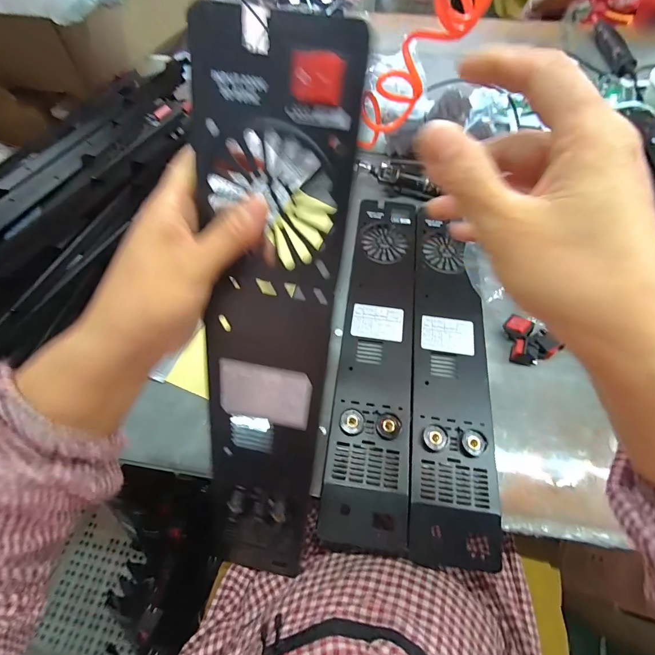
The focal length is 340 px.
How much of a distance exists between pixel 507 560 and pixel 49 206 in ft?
2.390

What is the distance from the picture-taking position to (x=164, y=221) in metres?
0.198

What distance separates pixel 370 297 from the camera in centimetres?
49.6

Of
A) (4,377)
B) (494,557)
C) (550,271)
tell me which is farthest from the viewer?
(494,557)

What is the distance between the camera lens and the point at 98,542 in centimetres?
104.0

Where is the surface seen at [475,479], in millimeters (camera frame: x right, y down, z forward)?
(167, 170, 384)

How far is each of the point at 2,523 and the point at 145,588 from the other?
20.93 inches

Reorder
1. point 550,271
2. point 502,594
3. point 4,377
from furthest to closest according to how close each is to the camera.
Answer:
point 502,594 > point 4,377 > point 550,271

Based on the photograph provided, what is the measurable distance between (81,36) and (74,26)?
0.042 feet

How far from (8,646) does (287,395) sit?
0.228m

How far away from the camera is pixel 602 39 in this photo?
0.796m

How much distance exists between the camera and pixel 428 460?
15.53 inches

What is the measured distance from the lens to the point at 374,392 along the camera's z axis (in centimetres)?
43.6

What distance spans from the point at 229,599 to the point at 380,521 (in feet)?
0.672

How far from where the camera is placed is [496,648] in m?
0.335

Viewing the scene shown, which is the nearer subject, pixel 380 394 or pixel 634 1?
pixel 380 394

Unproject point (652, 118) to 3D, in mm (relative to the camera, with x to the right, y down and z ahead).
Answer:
(563, -364, 564)

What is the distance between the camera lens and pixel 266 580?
16.15 inches

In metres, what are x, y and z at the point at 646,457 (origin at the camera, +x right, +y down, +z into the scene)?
(0.146, 0.059, 0.154)

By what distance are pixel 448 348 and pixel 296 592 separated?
13.08 inches

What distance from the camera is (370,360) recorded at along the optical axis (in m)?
0.457

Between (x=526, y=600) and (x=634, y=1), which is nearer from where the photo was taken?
(x=526, y=600)

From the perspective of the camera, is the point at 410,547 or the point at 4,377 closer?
the point at 4,377
